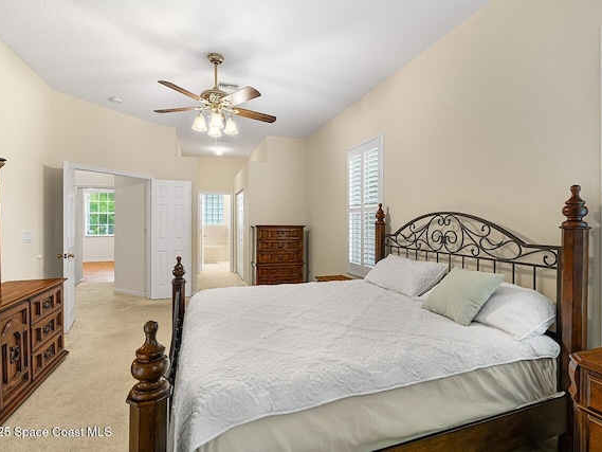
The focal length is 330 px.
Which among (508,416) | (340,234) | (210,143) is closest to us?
(508,416)

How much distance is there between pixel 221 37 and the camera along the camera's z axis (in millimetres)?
2896

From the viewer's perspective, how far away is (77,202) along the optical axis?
27.6ft

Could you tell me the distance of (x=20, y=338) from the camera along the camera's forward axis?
2572 mm

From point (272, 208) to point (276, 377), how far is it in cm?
511

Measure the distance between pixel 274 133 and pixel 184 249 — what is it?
8.65 ft

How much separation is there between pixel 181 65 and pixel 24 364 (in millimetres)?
2999

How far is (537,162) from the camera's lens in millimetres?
2055

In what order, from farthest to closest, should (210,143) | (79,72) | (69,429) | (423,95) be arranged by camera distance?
1. (210,143)
2. (79,72)
3. (423,95)
4. (69,429)

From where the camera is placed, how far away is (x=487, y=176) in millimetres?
2430

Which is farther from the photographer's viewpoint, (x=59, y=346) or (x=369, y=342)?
(x=59, y=346)

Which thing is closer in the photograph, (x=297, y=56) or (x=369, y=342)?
(x=369, y=342)

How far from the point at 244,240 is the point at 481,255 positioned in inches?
196

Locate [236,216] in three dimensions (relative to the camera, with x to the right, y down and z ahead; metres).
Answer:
(-1.61, -0.24, 8.31)

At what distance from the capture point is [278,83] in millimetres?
3863

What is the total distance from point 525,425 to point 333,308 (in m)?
1.19

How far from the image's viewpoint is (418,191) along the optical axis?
3.21m

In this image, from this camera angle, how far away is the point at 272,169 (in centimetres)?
624

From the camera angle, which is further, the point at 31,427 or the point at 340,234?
the point at 340,234

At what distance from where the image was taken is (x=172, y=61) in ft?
11.0

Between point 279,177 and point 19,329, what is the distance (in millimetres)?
4465

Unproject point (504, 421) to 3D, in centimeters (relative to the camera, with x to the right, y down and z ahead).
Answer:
(97, 94, 154)

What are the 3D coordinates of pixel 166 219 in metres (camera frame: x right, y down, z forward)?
(-2.33, -0.11, 5.79)
